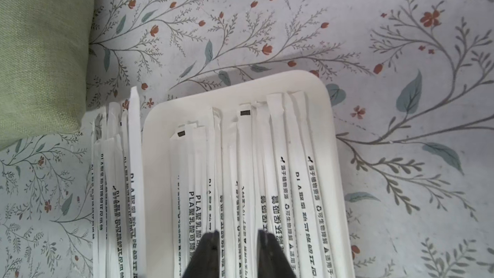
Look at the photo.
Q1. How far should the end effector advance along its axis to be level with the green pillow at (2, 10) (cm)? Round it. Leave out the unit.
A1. 21

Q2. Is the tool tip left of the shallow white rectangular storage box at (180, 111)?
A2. no

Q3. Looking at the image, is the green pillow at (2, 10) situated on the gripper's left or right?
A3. left

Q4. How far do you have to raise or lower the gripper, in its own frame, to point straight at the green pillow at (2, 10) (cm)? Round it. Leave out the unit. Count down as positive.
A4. -7

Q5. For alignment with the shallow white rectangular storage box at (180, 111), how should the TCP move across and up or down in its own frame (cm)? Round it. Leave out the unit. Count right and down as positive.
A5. -6, 2

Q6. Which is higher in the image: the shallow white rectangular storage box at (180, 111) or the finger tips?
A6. the shallow white rectangular storage box at (180, 111)

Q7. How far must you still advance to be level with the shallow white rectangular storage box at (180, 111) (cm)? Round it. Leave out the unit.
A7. 16

